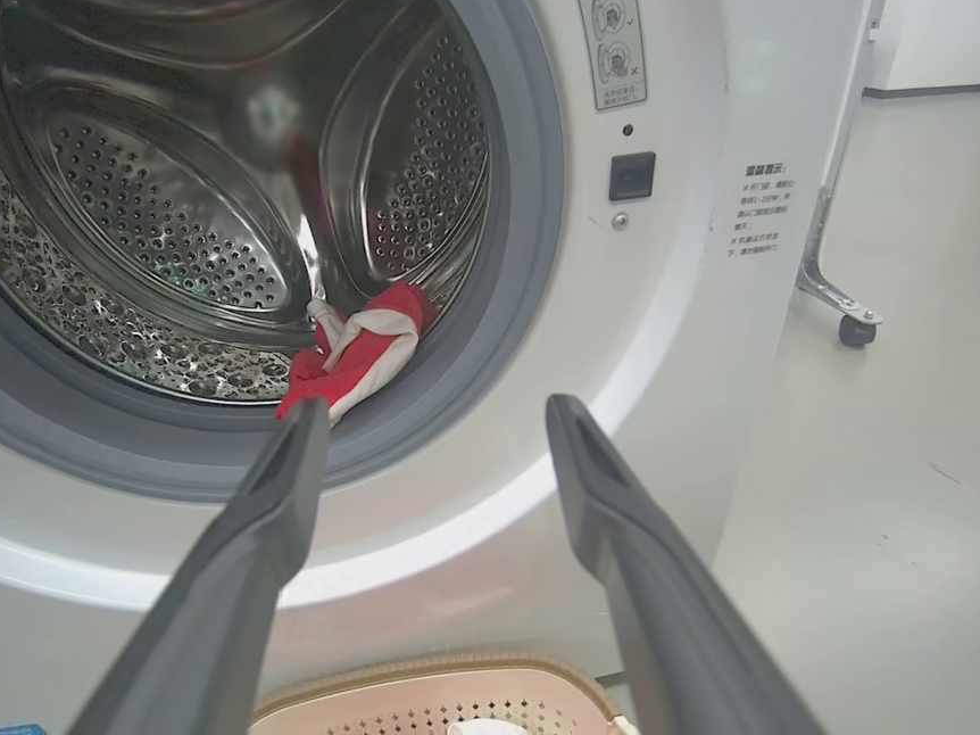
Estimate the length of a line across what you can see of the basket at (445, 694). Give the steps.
Actual size ≈ 21.6 cm
Edge pixels: (281, 694), (606, 694)
Size in the image = 606 − 281 = 325 px
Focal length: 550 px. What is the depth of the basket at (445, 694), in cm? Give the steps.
Distance from the camera = focal length × actual size / size in the image = 550 × 21.6 / 325 = 36.6 cm
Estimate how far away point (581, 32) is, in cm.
22.3
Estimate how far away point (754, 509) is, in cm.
64.5
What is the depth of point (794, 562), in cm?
58.2
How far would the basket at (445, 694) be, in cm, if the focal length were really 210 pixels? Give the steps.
Distance from the camera = focal length × actual size / size in the image = 210 × 21.6 / 325 = 14.0 cm
